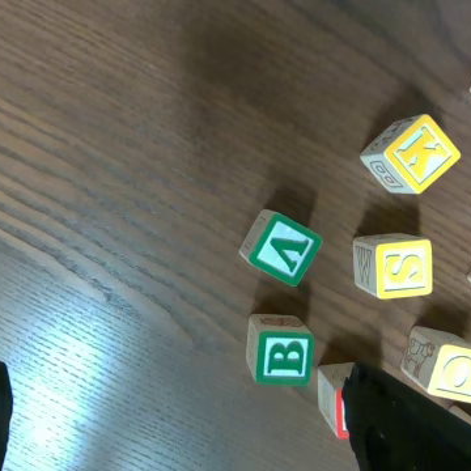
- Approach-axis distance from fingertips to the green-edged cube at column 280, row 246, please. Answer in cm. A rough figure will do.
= 13
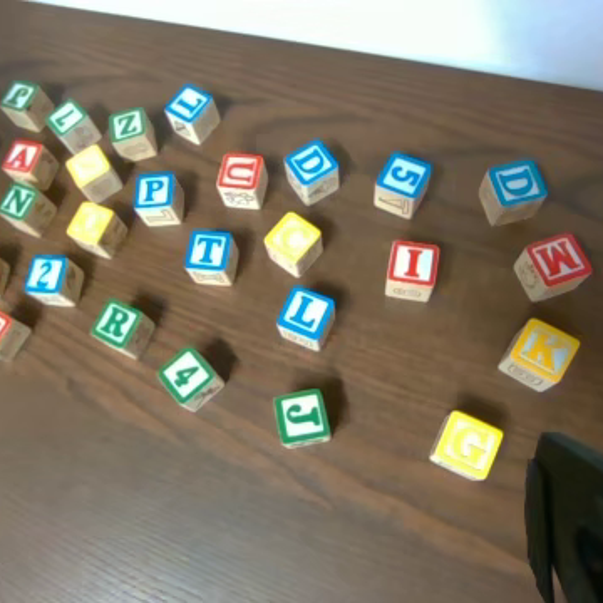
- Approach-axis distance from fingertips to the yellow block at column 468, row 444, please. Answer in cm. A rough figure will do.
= 18
